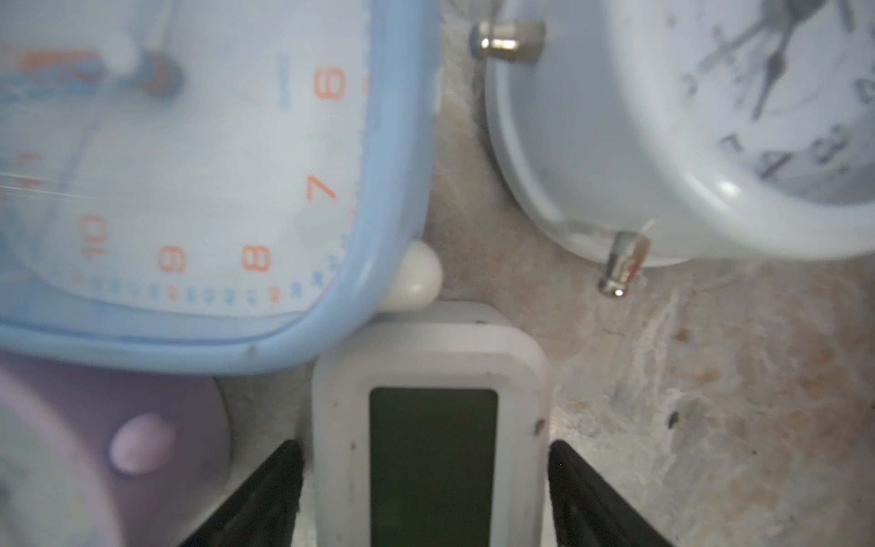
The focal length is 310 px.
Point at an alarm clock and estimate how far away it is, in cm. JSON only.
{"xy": [430, 426], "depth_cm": 6.8}
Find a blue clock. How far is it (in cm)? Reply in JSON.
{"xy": [188, 165], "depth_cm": 5.3}
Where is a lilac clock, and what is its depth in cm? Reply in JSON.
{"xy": [71, 450], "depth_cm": 5.8}
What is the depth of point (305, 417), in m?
0.096
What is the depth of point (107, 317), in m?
0.055
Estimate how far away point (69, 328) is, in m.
0.054
